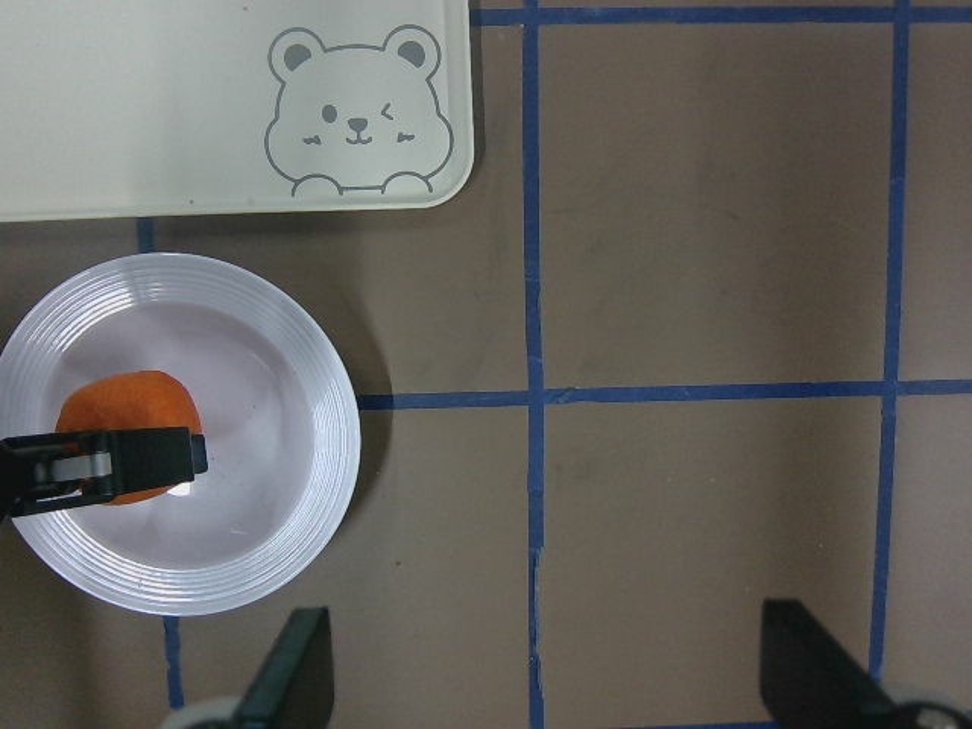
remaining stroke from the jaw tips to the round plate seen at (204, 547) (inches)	11.0
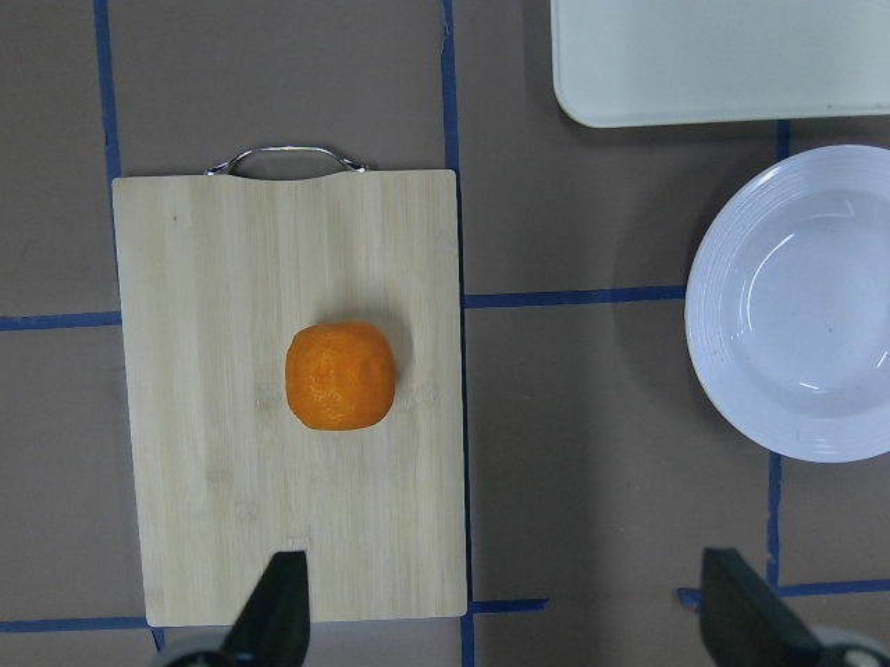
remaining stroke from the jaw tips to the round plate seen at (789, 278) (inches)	12.6
